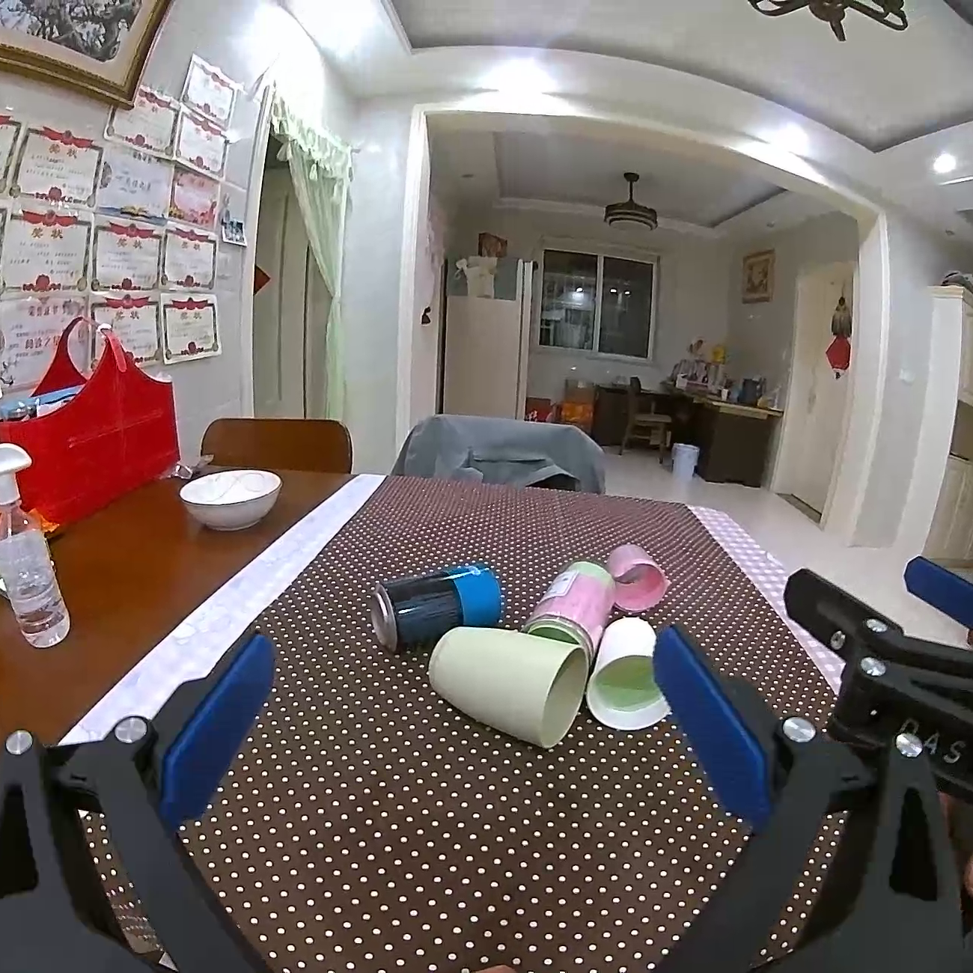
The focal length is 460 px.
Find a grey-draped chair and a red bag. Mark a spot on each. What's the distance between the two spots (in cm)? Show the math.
Grey-draped chair: pixel (504, 452), depth: about 113.3 cm
Red bag: pixel (90, 441), depth: about 64.3 cm
Gap in the image plane: about 79.5 cm
Depth gap = 113.3 - 64.3 = 49.0 cm
Straight-line distance = sqrt(gap in the image plane^2 + depth gap^2) = sqrt(79.5^2 + 49.0^2) = 93.4 cm
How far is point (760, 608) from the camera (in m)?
0.481
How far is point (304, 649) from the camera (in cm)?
40.5
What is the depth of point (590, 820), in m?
0.243
